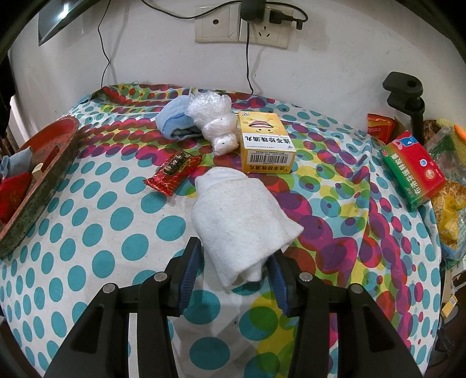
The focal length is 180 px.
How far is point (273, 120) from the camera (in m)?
0.197
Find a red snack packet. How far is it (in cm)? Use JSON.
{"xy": [173, 171], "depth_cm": 15.4}
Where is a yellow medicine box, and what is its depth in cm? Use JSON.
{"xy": [265, 142], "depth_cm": 16.4}
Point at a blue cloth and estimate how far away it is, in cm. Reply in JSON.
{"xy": [173, 120], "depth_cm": 18.4}
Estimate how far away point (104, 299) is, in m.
0.053
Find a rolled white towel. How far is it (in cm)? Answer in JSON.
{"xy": [238, 215], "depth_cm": 9.2}
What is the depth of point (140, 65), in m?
0.289
